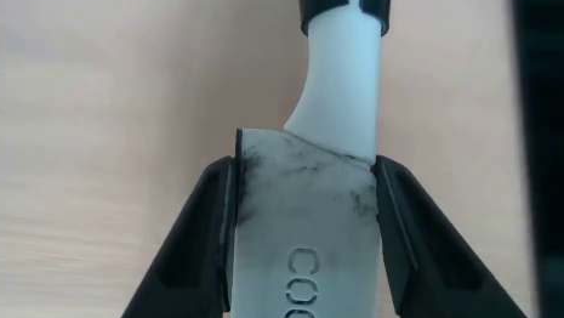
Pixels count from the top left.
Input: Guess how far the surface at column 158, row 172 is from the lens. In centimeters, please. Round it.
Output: 24 centimetres
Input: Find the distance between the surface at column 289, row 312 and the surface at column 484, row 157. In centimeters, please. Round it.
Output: 18 centimetres
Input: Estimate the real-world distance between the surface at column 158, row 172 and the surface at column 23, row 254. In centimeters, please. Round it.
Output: 9 centimetres
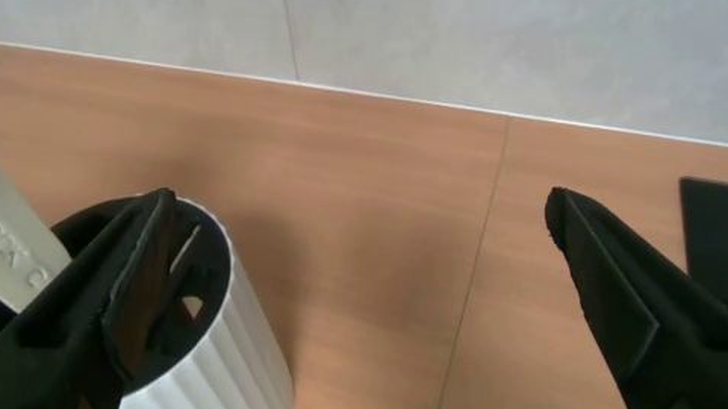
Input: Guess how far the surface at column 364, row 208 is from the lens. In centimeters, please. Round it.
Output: 59 centimetres
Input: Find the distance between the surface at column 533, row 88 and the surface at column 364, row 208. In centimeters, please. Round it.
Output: 25 centimetres
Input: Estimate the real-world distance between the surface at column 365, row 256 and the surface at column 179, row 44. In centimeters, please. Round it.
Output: 46 centimetres
